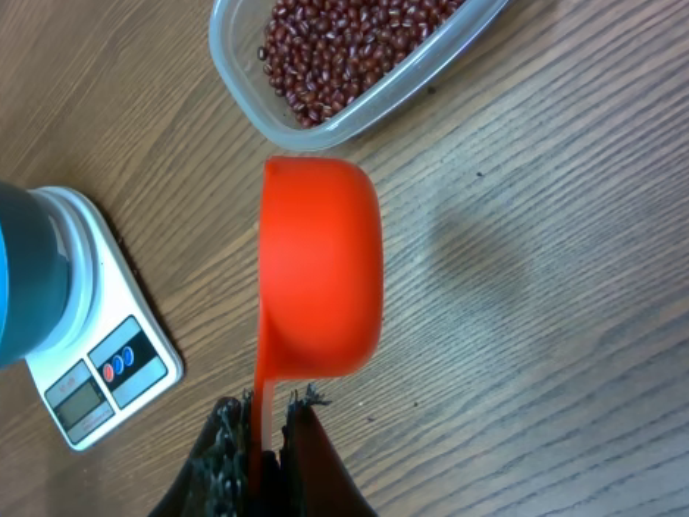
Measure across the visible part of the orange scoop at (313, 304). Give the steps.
True size ≈ 2.4 cm
Edges: (260, 302), (381, 307)
Size in pixels = √((381 - 260)² + (307 - 302)²) = 121 px
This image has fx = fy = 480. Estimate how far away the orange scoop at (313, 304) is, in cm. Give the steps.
Depth = focal length × true size / size in pixels = 480 × 2.4 / 121 = 9.5 cm
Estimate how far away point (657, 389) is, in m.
0.23
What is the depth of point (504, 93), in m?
0.26
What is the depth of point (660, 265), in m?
0.23
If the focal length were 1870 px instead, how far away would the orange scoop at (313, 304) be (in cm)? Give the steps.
Depth = focal length × true size / size in pixels = 1870 × 2.4 / 121 = 37.1 cm
